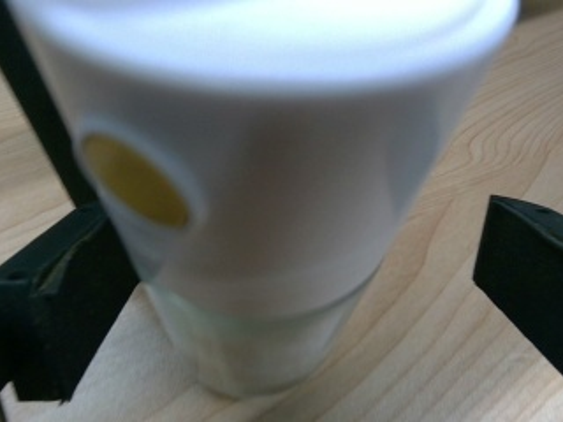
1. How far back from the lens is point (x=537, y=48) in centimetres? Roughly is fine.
Approximately 28 cm.
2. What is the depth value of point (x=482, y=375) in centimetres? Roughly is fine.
Approximately 13 cm.
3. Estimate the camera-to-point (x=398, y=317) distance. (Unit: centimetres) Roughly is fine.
Approximately 14 cm.
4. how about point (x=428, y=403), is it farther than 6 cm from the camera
Yes.
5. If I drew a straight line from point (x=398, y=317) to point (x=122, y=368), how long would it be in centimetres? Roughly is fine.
Approximately 10 cm.
